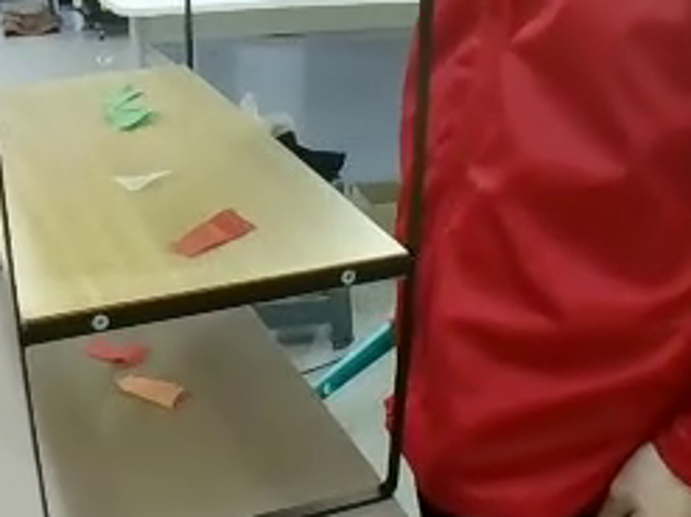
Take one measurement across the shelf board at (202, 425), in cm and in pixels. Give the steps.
Actual size ~ 19.1 cm
Edge pixels: (45, 465), (317, 397)
Size in pixels = sqrt((317 - 45)**2 + (465 - 397)**2) = 280 px
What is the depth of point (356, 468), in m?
0.625
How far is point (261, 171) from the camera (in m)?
0.622
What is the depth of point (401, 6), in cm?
197.5
